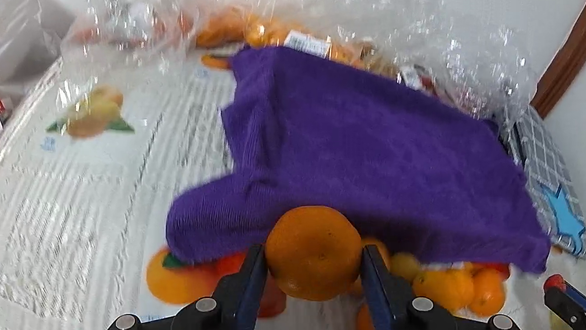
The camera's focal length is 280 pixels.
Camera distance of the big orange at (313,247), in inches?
That's 4.2 in.
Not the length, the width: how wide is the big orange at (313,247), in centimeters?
That'd be about 4.0 cm.
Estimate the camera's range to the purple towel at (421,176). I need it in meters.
About 0.267 m.
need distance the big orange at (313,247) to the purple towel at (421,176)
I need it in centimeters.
Looks like 19.6 cm.
